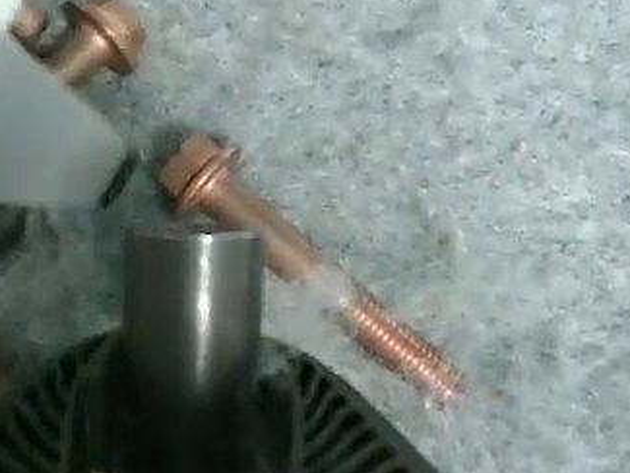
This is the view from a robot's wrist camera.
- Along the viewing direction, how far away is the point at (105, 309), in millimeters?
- About 168 millimeters.
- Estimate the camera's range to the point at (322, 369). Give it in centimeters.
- About 11.9 centimeters.
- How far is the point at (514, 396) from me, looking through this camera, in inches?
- About 7.0 inches.
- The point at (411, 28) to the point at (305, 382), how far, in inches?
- About 4.4 inches.
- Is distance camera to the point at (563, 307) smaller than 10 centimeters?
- No.
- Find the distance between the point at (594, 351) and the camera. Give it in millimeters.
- About 184 millimeters.
